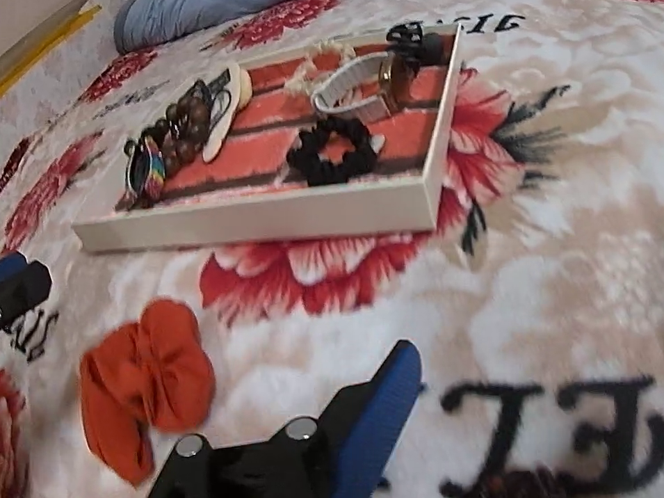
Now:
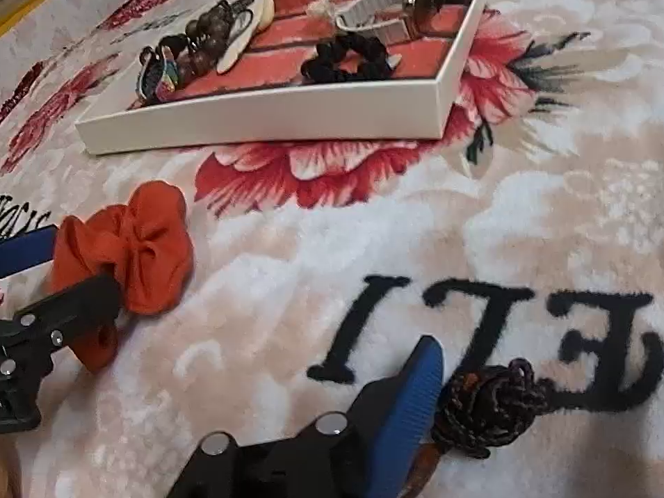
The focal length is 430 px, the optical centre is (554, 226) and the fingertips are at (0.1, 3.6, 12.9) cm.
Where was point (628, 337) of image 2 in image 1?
[634, 422]
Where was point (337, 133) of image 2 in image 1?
[333, 231]
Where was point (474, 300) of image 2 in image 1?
[488, 401]
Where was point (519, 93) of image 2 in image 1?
[505, 168]
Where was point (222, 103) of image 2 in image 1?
[215, 210]
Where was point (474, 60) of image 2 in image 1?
[457, 133]
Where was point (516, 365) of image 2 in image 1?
[535, 462]
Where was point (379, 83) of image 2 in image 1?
[367, 183]
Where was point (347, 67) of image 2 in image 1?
[333, 156]
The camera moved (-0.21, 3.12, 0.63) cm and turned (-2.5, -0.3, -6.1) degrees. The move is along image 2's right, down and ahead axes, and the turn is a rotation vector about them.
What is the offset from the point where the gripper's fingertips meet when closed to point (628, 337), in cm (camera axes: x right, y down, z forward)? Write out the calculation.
Match in image 1: (634, 422)
Lens distortion: too large to triangulate
Estimated depth: about 14.3 cm
Right of the camera: about 2.6 cm
Down from the camera: about 3.8 cm
From the fingertips = (right, down, depth) - fingertips = (2.6, 3.8, 14.3) - (0.1, 3.6, 12.9) = (2.5, 0.2, 1.4) cm
Is that point where the fingertips would close? maybe
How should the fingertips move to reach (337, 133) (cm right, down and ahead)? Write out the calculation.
Match in image 1: (333, 231)
Lens distortion: too large to triangulate
Estimated depth: about 20.6 cm
Right of the camera: about -11.6 cm
Down from the camera: about -5.0 cm
From the fingertips = (right, down, depth) - fingertips = (-11.6, -5.0, 20.6) - (0.1, 3.6, 12.9) = (-11.7, -8.6, 7.7) cm
Is that point where the fingertips would close? no
